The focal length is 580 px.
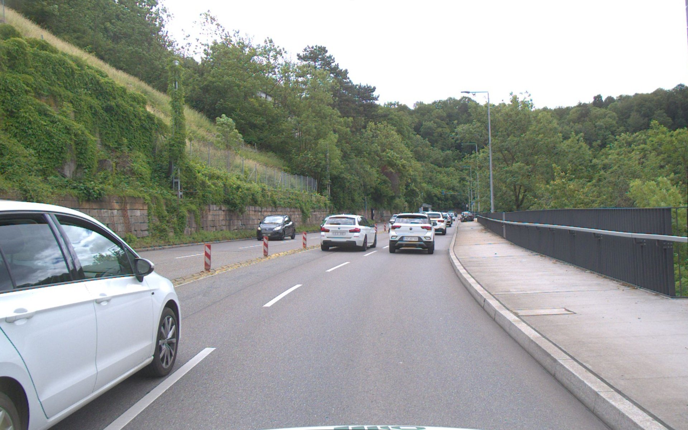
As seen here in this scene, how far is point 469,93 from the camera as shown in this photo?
44.7m

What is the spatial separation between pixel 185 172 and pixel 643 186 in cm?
2152

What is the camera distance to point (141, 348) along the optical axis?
4763 millimetres

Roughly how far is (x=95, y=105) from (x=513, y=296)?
2139cm

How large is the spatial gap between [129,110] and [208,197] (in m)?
6.21

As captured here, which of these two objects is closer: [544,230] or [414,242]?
[544,230]

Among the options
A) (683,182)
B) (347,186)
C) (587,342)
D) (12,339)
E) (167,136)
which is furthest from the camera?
(347,186)

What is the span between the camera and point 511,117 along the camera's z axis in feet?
148

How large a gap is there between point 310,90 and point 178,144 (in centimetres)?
3599

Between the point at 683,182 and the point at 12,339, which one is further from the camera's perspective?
the point at 683,182

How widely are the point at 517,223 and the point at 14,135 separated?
18.1 m

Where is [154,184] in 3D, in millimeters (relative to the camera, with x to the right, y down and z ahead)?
(-9649, -1266, 28653)

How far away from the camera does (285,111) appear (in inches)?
2666

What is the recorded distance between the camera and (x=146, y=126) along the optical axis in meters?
28.8

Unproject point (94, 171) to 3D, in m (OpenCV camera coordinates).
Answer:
(-10.14, -1.52, 22.97)

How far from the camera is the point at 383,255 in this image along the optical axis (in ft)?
71.1

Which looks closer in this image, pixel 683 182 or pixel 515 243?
pixel 515 243

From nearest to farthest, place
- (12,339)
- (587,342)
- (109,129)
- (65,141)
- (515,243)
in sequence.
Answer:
(12,339)
(587,342)
(65,141)
(515,243)
(109,129)

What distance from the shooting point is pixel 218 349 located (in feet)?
21.8

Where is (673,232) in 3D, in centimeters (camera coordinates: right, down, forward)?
(489, 30, 873)

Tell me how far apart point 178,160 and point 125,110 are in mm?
3933

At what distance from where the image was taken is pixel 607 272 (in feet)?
38.0

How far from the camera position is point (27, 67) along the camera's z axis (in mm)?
21396
